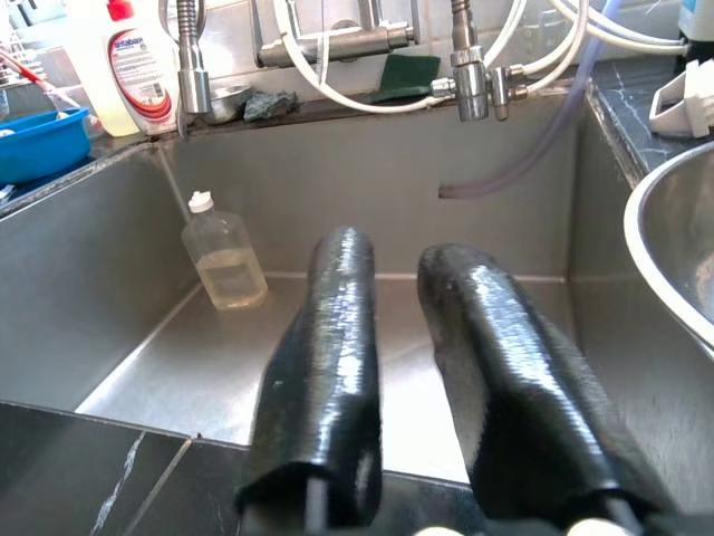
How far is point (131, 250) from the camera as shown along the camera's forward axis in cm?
55.6

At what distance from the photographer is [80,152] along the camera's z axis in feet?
1.723

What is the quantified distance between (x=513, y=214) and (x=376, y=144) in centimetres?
16.8

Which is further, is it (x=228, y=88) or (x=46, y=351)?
(x=228, y=88)

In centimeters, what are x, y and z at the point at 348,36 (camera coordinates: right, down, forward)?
(-0.9, -22.7, 45.9)

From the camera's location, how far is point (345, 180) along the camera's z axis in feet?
1.754

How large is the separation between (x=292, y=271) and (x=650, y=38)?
470 mm

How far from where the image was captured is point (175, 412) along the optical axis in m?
0.472

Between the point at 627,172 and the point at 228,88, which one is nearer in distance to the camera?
the point at 627,172

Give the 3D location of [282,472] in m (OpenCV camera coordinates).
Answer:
(-0.010, 0.030, 0.062)

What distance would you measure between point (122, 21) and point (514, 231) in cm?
52.2

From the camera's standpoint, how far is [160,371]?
53.0 cm

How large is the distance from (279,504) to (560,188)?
1.506 ft

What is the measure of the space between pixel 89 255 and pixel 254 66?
292 mm

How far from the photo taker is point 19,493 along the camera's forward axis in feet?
0.570

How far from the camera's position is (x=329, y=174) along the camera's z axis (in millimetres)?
537

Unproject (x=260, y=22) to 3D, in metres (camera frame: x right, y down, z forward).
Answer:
(-0.108, -0.261, 0.498)

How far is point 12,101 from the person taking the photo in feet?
2.045

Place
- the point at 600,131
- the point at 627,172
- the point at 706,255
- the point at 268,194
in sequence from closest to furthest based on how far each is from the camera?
1. the point at 706,255
2. the point at 627,172
3. the point at 600,131
4. the point at 268,194

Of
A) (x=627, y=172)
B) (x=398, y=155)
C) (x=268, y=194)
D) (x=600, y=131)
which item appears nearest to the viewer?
(x=627, y=172)

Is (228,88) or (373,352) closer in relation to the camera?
(373,352)

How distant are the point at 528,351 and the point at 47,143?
1.893ft

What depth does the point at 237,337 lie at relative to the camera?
1.843ft
